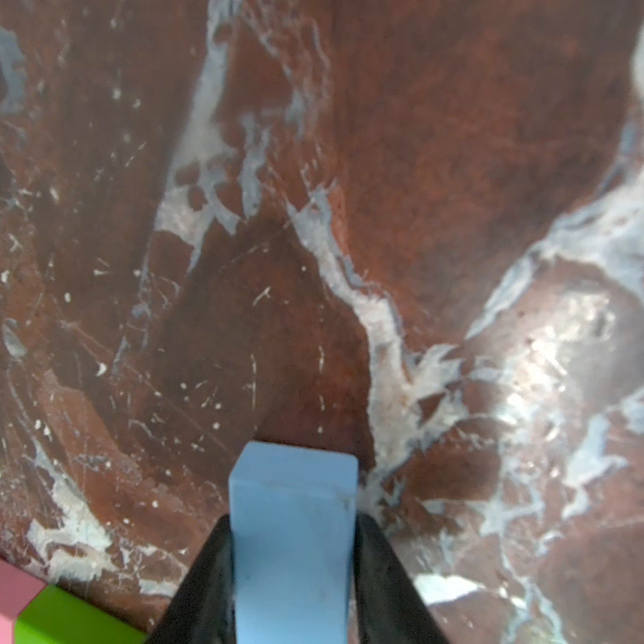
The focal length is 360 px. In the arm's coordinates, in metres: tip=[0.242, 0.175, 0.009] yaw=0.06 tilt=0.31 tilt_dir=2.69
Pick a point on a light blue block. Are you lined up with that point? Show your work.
Light blue block: pixel (291, 535)
Where the gripper would land: (295, 529)
Offset right in the image ≈ 0.002 m
Offset up in the image ≈ 0.009 m
Image right, in the arm's axes = (cos(yaw), sin(yaw)) = (cos(0.06), sin(0.06)) = (0.998, 0.060)
Image up, in the arm's axes = (-sin(yaw), cos(yaw)) = (-0.060, 0.998)
Move = offset right × image right + offset up × image up = 0.002 × (0.998, 0.060) + 0.009 × (-0.060, 0.998) = (0.001, 0.009) m
New position = tip + move = (0.242, 0.175) + (0.001, 0.009) = (0.243, 0.184) m
Length of the move = √(0.001² + 0.009²) = 0.009 m
Lined up (within 0.02 m)? 0.009 < 0.02, so yes
